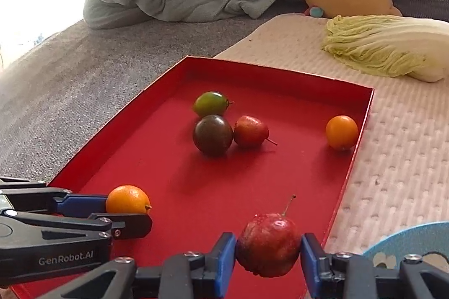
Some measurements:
Input: Looking at this image, is the green fruit at pixel <214, 134> too wide for a gripper whose fingers open to 0.021 m? Format: JSON
Output: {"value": true}
Input: Considering the gripper fingers open to 0.05 m, is the red fruit at pixel <251, 132> too wide to fit between them? Format: JSON
Output: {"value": false}
Input: camera frame: the location of the red tray at pixel <200, 196> relative to the green fruit at pixel <214, 134>, as left/right, up/down, forward/back distances? [meters] Round it. Count right and down and forward as positive. Format: JSON
Output: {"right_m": -0.01, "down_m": 0.06, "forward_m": -0.01}
Input: Assuming the red fruit at pixel <251, 132> stays put, should the red tray at pixel <200, 196> be carried down or up in the picture to reach it? Format: JSON
Output: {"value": "up"}
